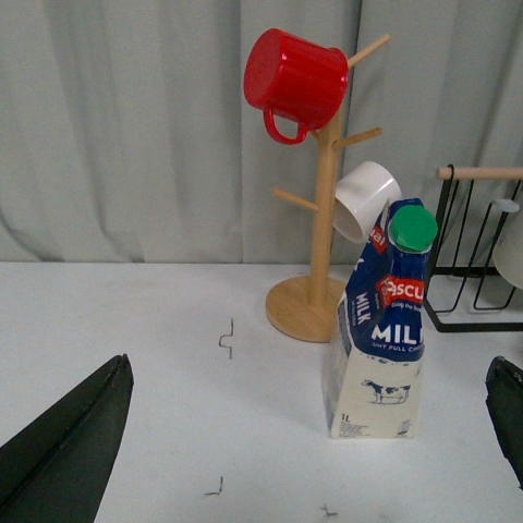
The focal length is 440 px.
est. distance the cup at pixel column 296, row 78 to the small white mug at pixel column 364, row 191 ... 152 mm
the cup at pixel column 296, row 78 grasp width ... 89 mm
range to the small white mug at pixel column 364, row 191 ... 459 mm
